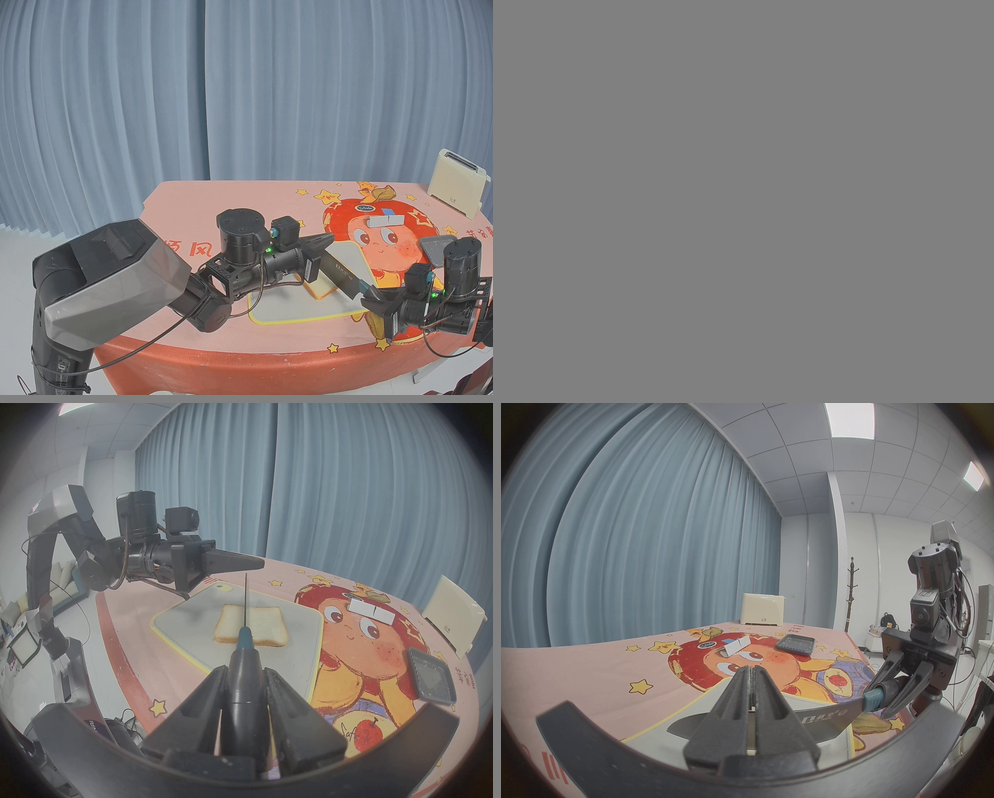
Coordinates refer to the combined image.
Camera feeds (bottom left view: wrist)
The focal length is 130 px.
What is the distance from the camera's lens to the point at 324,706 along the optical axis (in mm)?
103

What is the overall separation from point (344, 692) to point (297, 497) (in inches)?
41.76

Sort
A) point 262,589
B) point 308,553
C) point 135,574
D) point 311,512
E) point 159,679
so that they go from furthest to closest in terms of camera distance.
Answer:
1. point 308,553
2. point 311,512
3. point 262,589
4. point 135,574
5. point 159,679

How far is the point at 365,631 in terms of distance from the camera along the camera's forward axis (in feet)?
0.638

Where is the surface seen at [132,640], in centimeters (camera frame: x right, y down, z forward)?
(-17.3, 6.1, 16.1)

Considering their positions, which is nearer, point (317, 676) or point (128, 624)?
point (317, 676)

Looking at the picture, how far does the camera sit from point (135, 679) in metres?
0.114

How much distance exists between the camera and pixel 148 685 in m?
0.113

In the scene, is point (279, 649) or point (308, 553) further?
point (308, 553)

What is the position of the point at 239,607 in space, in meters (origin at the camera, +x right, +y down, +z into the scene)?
(-0.012, 0.012, 0.225)

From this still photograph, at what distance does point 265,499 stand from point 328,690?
111.2 centimetres

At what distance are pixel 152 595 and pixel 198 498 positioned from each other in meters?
1.409

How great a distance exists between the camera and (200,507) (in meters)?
1.199

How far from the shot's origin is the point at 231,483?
0.921 metres

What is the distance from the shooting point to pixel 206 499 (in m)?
1.129

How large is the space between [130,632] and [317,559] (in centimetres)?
105.4

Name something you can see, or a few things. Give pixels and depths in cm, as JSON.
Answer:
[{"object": "bread", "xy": [267, 626], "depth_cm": 18.7}]

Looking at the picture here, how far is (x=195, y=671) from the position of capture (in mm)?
137
